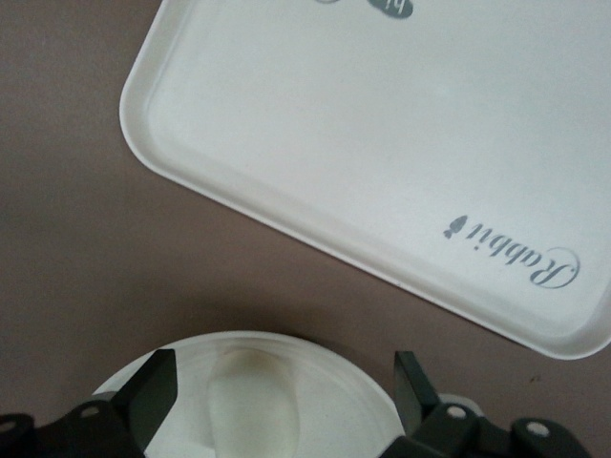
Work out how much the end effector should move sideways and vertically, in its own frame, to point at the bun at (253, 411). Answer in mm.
16 mm left, 25 mm down
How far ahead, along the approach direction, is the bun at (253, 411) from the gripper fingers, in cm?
1.2 cm
